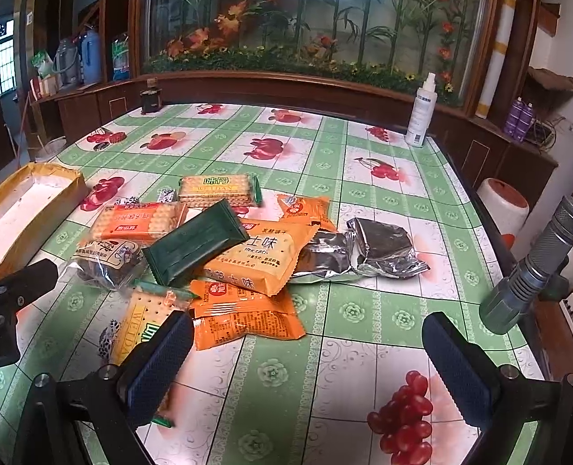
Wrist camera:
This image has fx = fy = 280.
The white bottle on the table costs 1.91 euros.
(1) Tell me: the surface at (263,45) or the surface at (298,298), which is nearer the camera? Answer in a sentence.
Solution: I'd say the surface at (298,298).
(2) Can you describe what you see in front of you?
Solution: I see a pile of shiny packets, mostly orange, silver and dark green, on a table with a green and white fruit-patterned cloth, with a white bottle at the far edge and a planted glass display behind.
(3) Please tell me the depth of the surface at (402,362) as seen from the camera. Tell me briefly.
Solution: Roughly 19.0 centimeters.
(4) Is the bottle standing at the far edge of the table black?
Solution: No, that bottle is white.
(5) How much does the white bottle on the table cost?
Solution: The white bottle costs 1.91 euros.
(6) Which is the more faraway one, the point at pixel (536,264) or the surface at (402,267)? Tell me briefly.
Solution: Probably the surface at (402,267).
